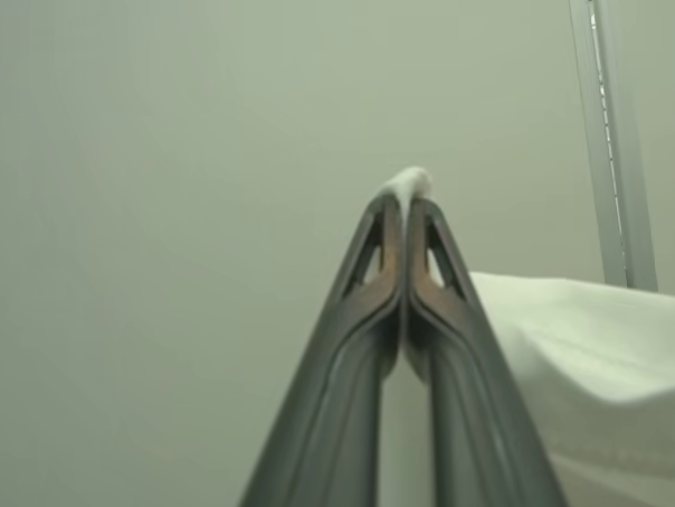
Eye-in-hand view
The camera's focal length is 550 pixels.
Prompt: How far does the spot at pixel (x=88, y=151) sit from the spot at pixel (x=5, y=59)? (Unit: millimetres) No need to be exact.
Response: around 147 millimetres

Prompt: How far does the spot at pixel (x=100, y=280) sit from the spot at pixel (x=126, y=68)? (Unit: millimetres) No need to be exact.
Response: around 245 millimetres

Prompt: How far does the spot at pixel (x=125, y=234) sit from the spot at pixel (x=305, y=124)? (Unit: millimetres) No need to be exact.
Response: around 238 millimetres

